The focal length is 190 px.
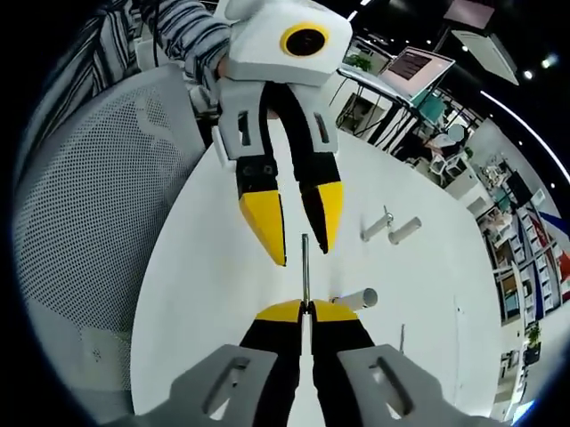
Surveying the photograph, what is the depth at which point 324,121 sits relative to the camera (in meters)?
0.126

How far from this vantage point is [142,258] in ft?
0.564

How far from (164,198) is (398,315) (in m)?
0.382

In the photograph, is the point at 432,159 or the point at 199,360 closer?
the point at 199,360

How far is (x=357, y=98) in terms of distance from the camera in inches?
74.23

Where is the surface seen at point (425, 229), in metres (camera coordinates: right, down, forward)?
(0.315, 0.029, 0.382)

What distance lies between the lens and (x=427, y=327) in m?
0.233

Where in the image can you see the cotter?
(303,268)

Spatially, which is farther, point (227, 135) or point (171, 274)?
point (171, 274)

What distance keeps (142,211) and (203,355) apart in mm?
177

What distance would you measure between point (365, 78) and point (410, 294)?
539 mm

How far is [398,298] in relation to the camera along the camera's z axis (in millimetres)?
248

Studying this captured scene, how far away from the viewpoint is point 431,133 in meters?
1.796

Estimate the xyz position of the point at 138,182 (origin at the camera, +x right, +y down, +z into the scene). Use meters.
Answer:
(-0.184, -0.040, 0.159)

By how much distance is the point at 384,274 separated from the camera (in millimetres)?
263

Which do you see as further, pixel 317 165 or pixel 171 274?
pixel 171 274

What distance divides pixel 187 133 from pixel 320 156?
22.7cm

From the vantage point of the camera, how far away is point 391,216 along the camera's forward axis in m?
0.242
